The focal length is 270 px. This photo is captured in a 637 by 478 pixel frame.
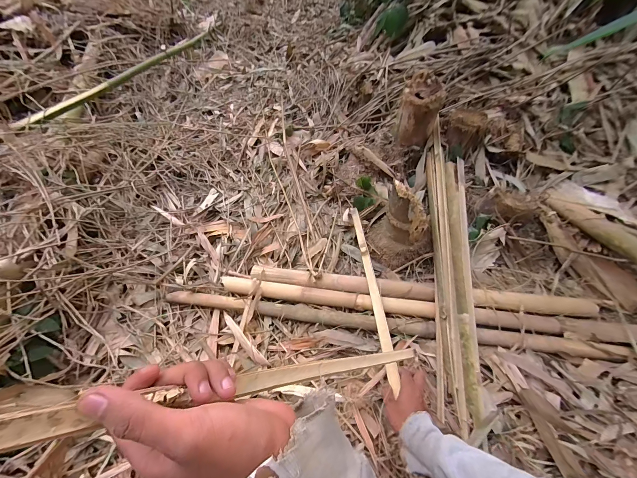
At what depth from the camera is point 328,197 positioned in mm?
1067

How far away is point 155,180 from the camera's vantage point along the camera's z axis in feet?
3.611

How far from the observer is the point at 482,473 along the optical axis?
376 millimetres

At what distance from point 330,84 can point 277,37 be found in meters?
1.343

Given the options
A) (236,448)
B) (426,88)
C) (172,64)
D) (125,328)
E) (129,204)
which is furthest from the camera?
(172,64)

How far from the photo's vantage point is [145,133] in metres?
1.312

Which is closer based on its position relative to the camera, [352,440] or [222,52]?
[352,440]

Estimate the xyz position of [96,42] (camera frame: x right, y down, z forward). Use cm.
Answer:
(-129.4, -114.2, 158.2)

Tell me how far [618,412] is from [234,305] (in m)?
0.895

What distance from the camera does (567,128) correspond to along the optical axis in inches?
35.93

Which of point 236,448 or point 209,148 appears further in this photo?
point 209,148

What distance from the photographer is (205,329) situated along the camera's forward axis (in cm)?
76.8

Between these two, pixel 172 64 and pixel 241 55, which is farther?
pixel 241 55

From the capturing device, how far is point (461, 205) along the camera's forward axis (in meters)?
0.823

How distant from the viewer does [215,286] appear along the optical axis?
83.3 centimetres

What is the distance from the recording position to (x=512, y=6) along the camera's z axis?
4.045 feet

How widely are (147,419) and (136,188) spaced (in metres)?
1.079

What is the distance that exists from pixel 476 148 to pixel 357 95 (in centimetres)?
70.8

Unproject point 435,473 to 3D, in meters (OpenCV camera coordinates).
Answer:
(0.178, 0.355, 0.413)

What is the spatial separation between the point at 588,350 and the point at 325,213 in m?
0.817

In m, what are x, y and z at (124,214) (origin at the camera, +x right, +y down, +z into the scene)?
(-0.725, -0.092, 1.015)

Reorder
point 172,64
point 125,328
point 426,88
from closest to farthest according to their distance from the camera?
point 125,328 < point 426,88 < point 172,64

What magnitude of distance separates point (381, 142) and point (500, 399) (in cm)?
83.4
